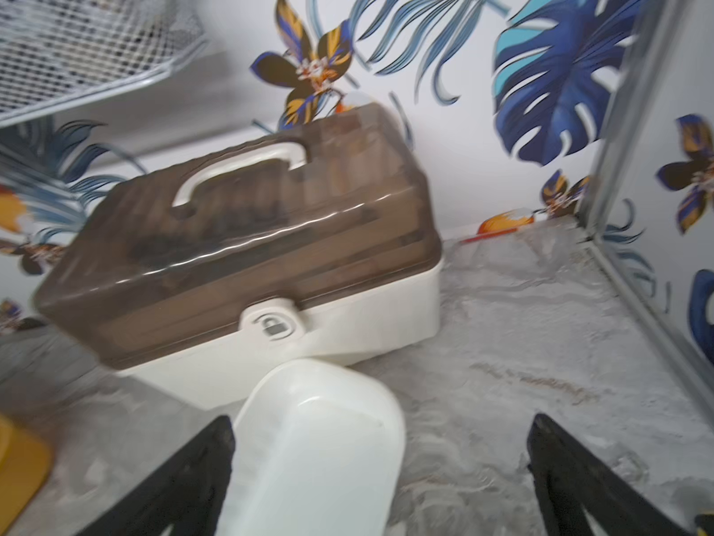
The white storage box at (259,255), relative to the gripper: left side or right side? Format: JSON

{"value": "left"}

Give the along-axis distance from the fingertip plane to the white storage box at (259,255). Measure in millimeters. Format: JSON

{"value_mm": 143}

